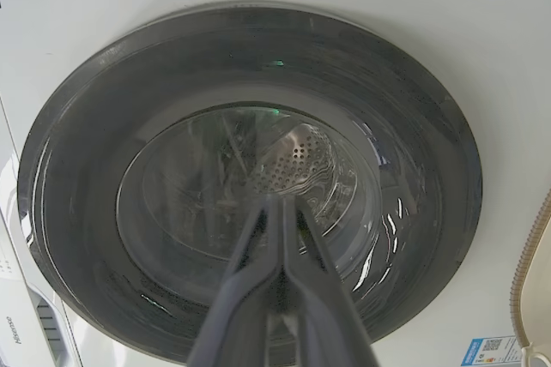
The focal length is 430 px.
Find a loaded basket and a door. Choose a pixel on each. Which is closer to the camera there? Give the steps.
Loaded basket: at (545, 241), depth ≈ 45.8 cm
Door: at (81, 171), depth ≈ 39.9 cm
Compare the depths: 39.9 < 45.8
Closer: door
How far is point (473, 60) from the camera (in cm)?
38.6
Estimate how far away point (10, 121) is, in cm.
40.5
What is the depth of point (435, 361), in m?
0.60
